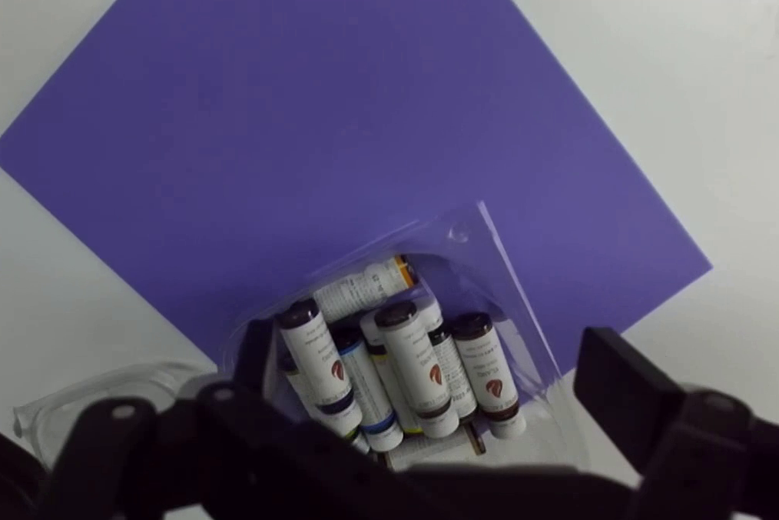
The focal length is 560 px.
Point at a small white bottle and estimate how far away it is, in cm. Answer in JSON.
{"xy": [398, 318], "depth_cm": 28.6}
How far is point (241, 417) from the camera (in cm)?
10.8
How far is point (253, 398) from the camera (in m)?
0.114
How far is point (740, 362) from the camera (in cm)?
34.2
